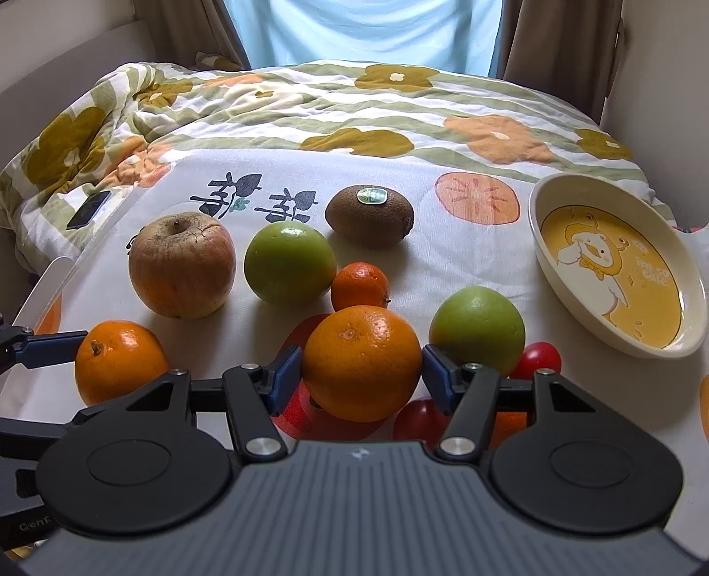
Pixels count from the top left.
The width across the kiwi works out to 61mm.
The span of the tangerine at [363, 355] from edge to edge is 47mm.
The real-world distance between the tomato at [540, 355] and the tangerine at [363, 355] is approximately 107mm.
